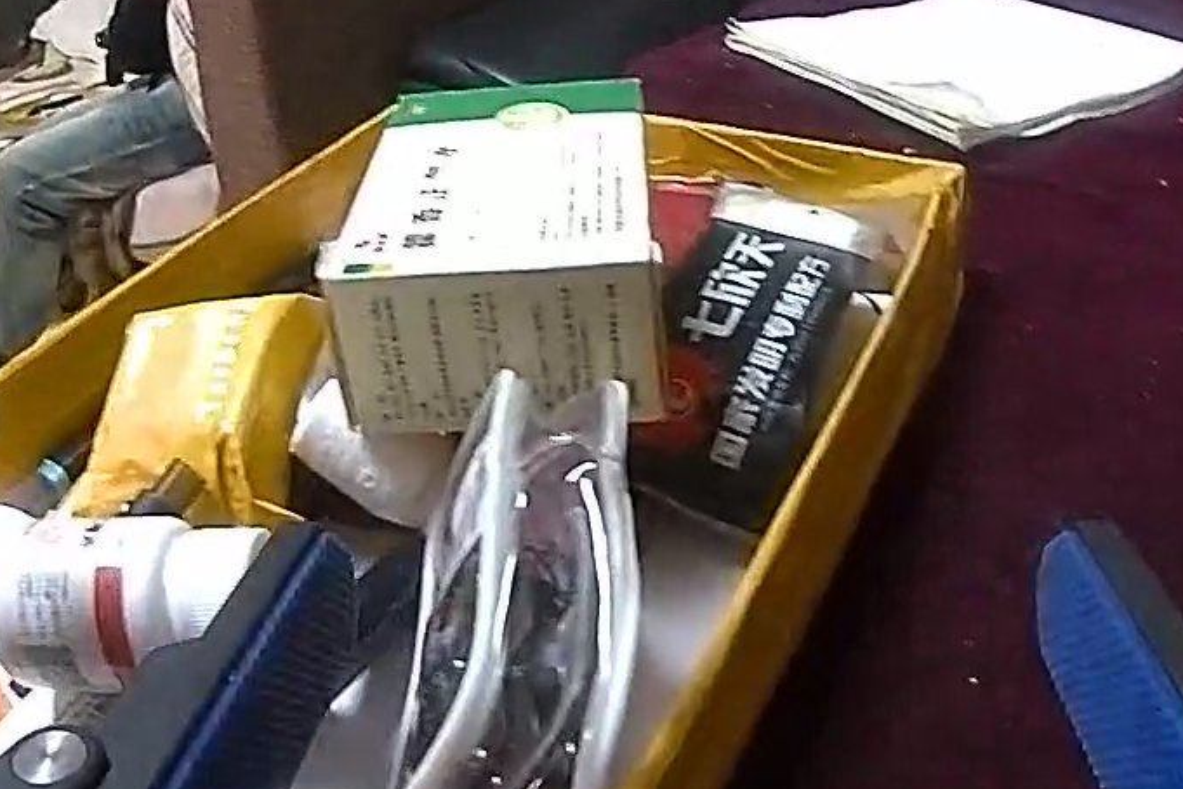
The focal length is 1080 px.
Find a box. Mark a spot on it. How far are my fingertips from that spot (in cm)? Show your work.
Where the fingertips would meet: pixel (704, 556), depth ≈ 12.9 cm
Box: pixel (489, 242), depth ≈ 22.7 cm
Forward = object depth - fingertip depth = 22.7 - 12.9 = 9.8 cm
Right of the fingertips ≈ -4.5 cm
Down from the fingertips ≈ -4.0 cm
Distance = √(forward² + right² + down²) = √(9.8² + (-4.5)² + (-4.0)²) = 11.5 cm
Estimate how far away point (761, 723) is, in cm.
21.3
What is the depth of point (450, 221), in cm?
23.6
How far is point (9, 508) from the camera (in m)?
0.260
